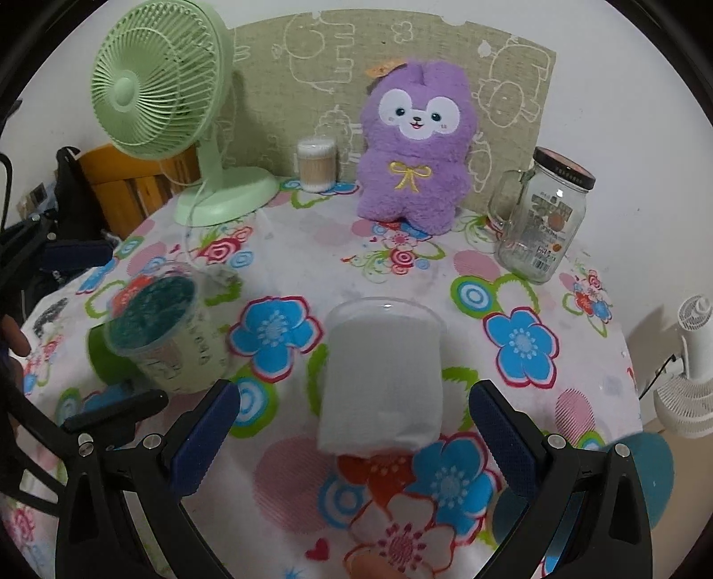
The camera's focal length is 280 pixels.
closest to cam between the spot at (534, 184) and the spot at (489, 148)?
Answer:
spot at (534, 184)
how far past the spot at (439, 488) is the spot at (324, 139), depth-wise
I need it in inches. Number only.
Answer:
8
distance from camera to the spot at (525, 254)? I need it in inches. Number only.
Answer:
10
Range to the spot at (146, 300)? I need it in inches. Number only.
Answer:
6
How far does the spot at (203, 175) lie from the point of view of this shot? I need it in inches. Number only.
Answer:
13
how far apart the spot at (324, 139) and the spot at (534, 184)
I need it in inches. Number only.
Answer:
11
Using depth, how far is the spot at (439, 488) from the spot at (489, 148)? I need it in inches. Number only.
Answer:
15
